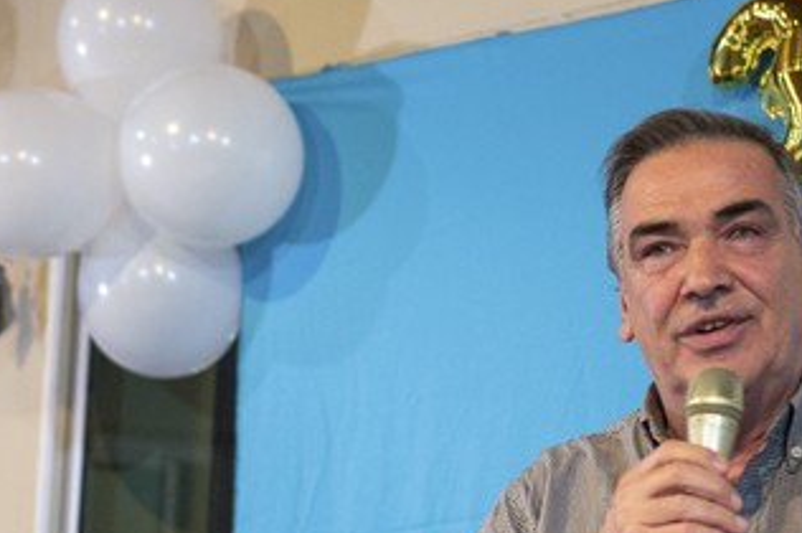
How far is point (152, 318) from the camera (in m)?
3.812
